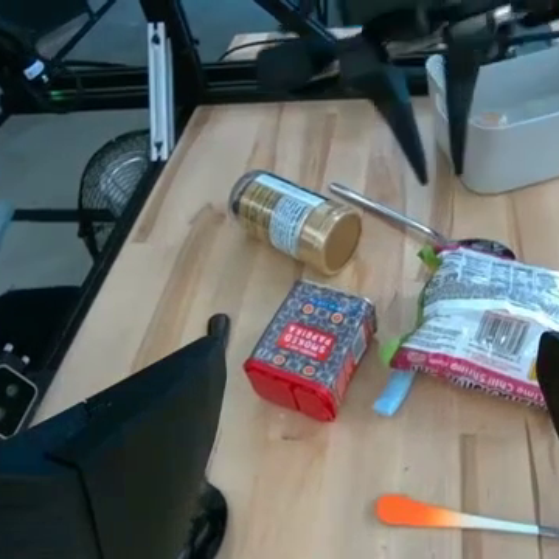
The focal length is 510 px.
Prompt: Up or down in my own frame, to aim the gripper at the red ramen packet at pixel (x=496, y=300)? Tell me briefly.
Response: Shift down.

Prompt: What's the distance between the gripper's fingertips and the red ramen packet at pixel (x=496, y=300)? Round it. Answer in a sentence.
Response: The red ramen packet at pixel (x=496, y=300) sits 24 centimeters from the gripper's fingertips.

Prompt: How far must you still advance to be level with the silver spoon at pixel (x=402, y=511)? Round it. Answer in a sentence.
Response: Only counting the approach direction, the silver spoon at pixel (x=402, y=511) is forward of the fingertip plane by 14 centimeters.

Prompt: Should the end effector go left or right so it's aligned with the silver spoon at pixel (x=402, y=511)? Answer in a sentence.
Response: To bring the tool in line with the silver spoon at pixel (x=402, y=511), nudge it right.

